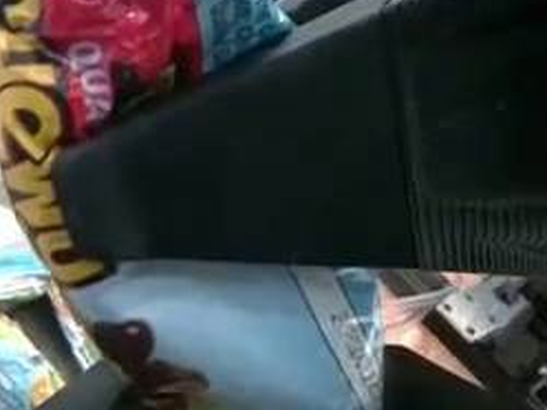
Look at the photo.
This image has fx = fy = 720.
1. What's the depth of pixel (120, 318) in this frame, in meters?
Depth: 0.072 m.
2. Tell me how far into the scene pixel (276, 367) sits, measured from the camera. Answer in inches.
I'd say 3.0 in.
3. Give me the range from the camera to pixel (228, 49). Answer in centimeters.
7.2 cm, roughly.
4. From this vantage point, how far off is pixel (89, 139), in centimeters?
6.9 cm from the camera.
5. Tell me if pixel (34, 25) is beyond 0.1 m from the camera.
no
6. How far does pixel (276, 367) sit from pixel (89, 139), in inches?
I get 1.2 in.
